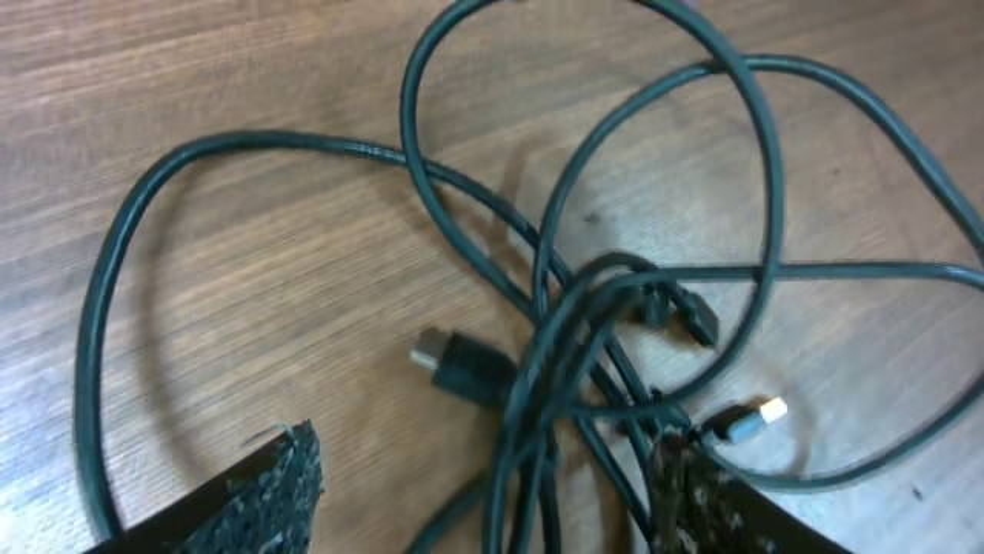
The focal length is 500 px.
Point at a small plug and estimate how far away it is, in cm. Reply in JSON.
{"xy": [472, 370], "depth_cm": 16.4}
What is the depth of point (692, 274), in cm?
20.1
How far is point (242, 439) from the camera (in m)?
0.15
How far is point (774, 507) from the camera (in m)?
0.07
